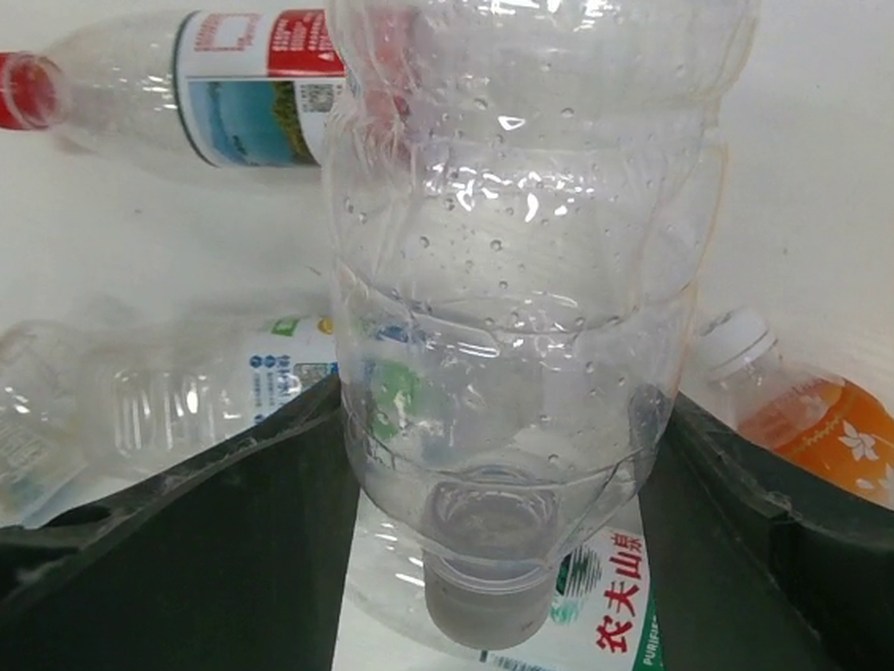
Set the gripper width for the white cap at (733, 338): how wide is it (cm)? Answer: 2.8 cm
